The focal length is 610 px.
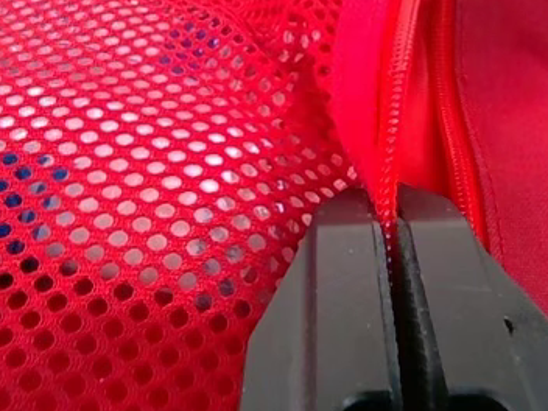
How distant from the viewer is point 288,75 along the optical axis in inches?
4.90

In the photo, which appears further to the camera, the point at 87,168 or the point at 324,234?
the point at 87,168

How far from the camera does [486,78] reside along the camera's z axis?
0.137m

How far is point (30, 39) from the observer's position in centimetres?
13.7

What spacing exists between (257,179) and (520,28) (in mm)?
87

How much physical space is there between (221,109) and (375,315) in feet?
0.221

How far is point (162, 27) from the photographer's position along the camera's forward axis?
0.139 meters

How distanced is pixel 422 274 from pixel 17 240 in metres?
0.068

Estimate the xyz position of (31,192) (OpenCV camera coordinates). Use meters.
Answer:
(-0.042, -0.002, 0.109)

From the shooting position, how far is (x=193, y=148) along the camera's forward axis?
0.113 meters

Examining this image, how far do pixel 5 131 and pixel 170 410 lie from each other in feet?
0.210

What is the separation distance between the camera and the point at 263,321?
6.8 cm

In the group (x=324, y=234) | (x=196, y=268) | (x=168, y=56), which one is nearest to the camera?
(x=324, y=234)

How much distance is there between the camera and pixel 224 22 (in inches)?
5.53

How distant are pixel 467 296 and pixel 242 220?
0.154 ft

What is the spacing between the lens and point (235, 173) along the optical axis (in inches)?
4.31

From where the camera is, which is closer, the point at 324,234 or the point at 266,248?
the point at 324,234

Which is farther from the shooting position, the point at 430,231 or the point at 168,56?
the point at 168,56

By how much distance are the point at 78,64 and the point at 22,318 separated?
0.193ft

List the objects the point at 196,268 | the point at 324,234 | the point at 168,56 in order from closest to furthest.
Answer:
the point at 324,234 < the point at 196,268 < the point at 168,56

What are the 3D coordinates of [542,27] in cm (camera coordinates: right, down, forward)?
(7.0, -4.6, 15.1)

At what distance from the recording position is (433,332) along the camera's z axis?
61mm

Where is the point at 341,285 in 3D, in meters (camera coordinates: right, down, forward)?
(0.007, 0.008, 0.066)
